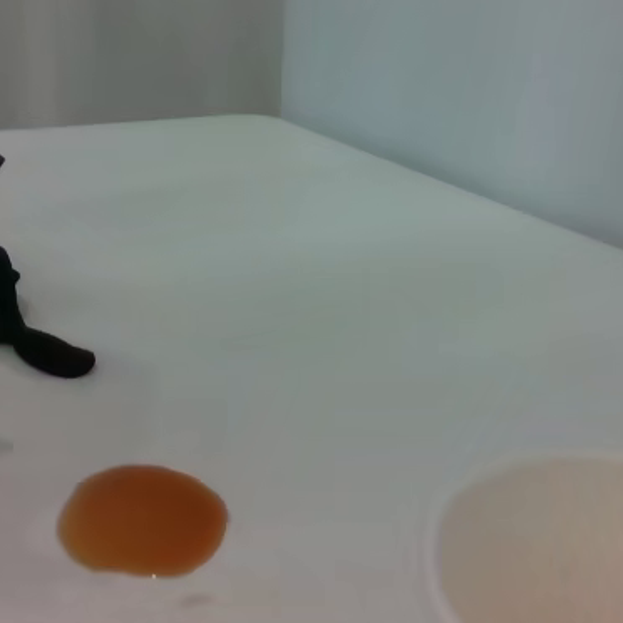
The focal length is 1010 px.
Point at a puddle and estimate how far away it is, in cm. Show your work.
Pixel: (141, 520)
Edges: (57, 521), (226, 521)
Size in the image = 226 - 57 = 169 px
Physical size ≈ 4.7 cm
Depth = focal length * physical size / size in the image = 1010 * 4.7 / 169 = 28.1 cm
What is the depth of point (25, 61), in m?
1.545
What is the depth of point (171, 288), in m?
0.462
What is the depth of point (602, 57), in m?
0.566
